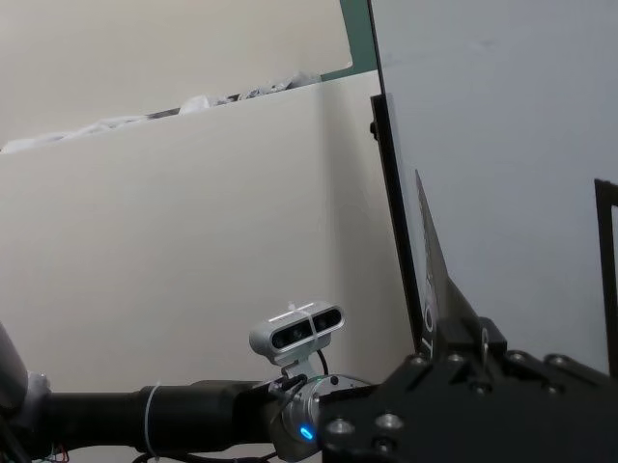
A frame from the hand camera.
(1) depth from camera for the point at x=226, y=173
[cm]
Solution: 76.0 centimeters.
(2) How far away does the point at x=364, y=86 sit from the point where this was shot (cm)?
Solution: 75.0 centimeters.
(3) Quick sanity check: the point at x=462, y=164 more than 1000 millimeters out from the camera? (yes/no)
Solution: No.
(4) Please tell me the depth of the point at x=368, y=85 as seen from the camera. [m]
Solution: 0.749 meters.
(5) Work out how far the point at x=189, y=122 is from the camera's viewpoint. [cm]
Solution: 75.8 centimeters.
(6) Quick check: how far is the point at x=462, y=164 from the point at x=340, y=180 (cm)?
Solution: 34.7 centimeters.
